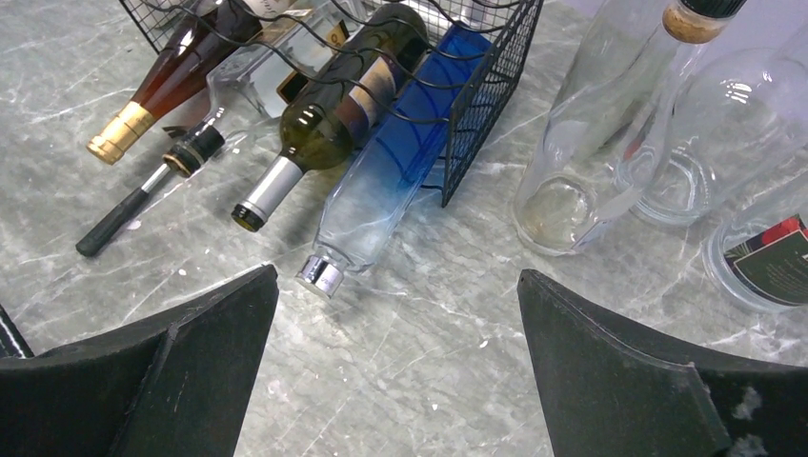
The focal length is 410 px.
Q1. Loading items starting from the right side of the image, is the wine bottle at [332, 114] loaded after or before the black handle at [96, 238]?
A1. Before.

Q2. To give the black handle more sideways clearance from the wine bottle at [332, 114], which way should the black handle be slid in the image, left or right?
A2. Left.

